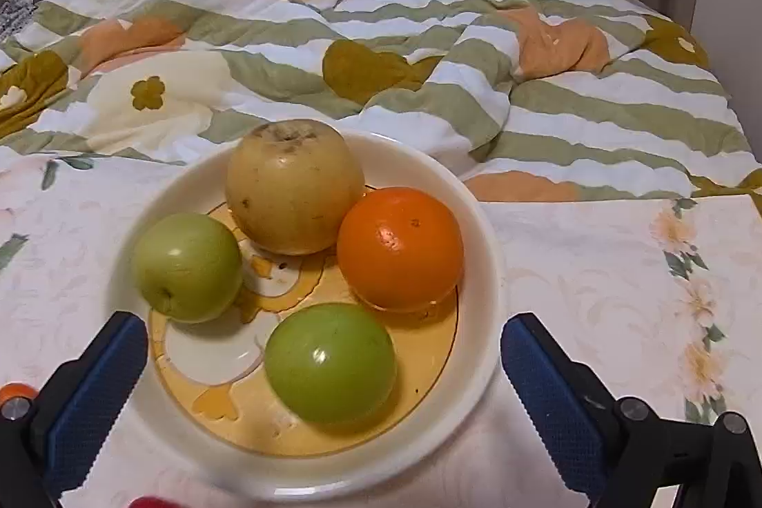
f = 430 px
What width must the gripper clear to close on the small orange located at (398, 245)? 2.2 inches.
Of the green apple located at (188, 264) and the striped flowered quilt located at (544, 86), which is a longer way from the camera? The striped flowered quilt.
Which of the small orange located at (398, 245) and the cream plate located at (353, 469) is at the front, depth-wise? The cream plate.
